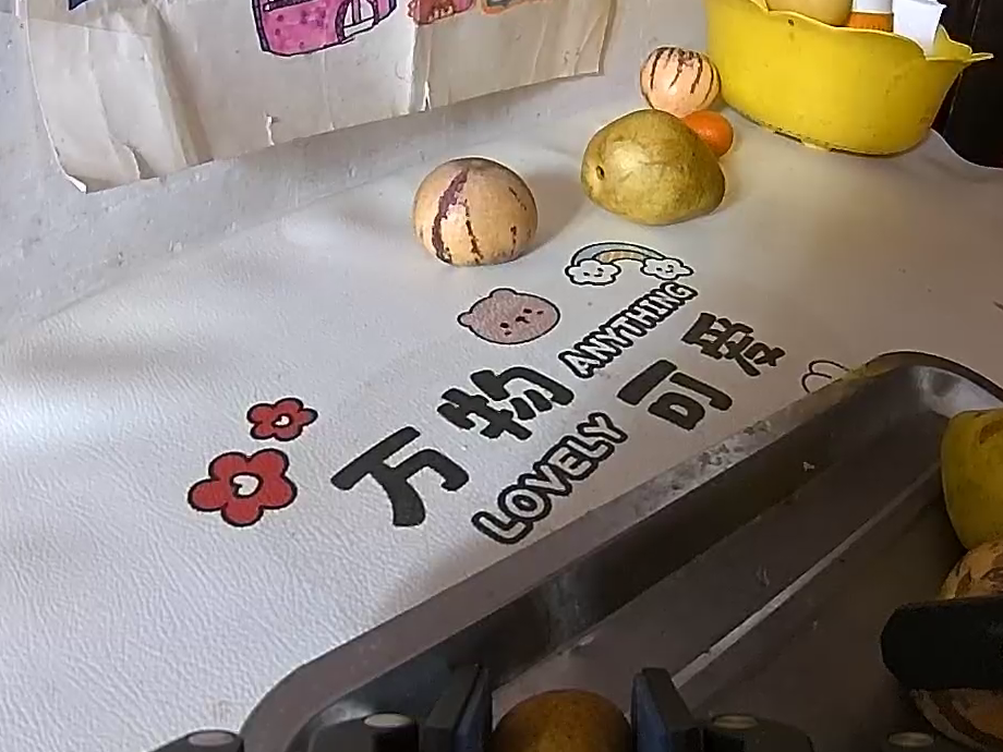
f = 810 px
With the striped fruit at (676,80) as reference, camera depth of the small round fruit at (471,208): closer.
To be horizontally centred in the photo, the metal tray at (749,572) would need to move left.
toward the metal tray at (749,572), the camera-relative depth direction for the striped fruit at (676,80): closer
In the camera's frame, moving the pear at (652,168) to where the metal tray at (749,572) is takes 0.010 metres right, 0.167 metres down and 0.124 metres back.
